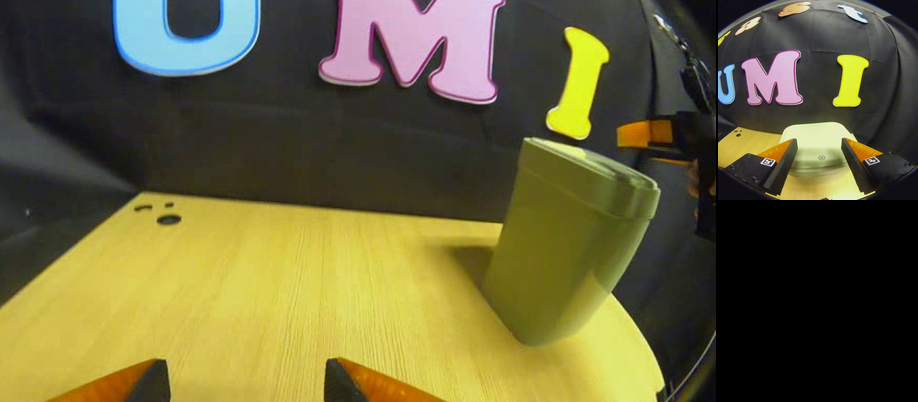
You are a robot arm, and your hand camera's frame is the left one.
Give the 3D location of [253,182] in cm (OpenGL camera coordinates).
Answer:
(-21.4, 4.4, -66.5)

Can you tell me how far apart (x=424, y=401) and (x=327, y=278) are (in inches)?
16.44

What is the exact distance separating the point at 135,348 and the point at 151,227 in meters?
0.346

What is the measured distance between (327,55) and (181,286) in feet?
1.664

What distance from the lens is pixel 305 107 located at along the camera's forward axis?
59.6 cm

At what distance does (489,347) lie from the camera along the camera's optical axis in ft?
1.369

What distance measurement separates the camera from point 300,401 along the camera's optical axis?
0.290 meters

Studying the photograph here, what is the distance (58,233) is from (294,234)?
0.562m

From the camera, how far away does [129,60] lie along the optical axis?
1.539 feet

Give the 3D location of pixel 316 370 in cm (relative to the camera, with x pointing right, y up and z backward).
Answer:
(-3.4, -21.9, -33.8)

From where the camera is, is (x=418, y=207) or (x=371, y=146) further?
(x=418, y=207)

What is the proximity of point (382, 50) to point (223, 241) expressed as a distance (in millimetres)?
498

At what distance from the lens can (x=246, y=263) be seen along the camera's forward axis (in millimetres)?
514

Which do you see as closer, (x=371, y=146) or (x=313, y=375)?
(x=313, y=375)

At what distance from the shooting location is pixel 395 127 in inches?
25.15

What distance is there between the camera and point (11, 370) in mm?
172

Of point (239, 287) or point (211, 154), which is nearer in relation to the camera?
point (239, 287)

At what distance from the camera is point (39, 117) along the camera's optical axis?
46.2 cm

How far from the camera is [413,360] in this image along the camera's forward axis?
381mm

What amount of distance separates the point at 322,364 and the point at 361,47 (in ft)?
1.861

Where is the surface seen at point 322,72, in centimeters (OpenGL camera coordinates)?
(-4.9, 26.4, -56.5)
